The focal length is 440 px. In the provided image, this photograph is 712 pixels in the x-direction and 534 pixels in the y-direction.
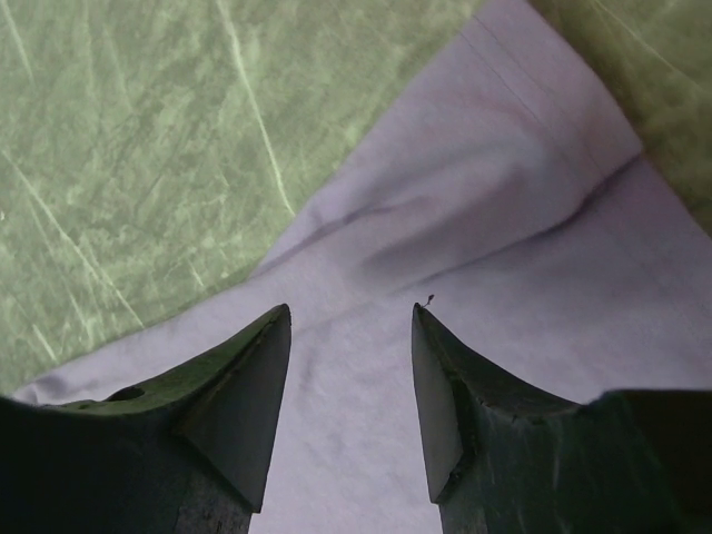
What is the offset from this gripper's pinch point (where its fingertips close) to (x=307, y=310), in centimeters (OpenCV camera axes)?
(-1.9, 0.2, 4.0)

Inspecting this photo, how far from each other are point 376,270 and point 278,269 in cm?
4.4

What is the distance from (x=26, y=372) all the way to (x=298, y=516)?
0.263 metres

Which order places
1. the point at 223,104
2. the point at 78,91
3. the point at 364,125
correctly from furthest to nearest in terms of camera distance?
the point at 78,91 → the point at 223,104 → the point at 364,125

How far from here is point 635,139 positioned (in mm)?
132

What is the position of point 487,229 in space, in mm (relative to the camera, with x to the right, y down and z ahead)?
(44, -13, 156)

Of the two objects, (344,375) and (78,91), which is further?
(78,91)

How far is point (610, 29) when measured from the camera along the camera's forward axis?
5.28 inches

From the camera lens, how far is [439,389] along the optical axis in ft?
0.301

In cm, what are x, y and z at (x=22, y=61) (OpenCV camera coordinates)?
(-20.4, -12.1, 25.8)

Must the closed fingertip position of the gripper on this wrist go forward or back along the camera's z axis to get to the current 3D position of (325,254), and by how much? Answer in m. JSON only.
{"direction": "forward", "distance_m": 0.029}

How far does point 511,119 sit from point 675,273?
7.4cm

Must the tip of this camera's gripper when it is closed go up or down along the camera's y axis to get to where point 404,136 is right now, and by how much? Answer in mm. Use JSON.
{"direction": "up", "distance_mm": 64}

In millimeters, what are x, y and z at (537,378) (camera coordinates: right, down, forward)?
(68, 45, 170)

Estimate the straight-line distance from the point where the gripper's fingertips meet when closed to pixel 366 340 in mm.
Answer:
52

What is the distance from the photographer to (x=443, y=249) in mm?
165

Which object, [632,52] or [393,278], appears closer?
[632,52]

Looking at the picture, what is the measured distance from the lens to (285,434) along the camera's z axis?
9.25 inches

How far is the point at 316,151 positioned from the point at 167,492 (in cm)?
15.0

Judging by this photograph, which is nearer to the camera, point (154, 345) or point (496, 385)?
point (496, 385)

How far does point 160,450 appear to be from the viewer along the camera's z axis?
58 mm

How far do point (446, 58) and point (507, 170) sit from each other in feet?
0.143

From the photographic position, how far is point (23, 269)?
314 millimetres

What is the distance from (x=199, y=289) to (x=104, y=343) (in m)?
0.107

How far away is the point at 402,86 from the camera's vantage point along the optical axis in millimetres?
166

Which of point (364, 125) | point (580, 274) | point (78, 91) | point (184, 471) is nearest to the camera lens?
point (184, 471)

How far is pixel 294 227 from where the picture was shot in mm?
194
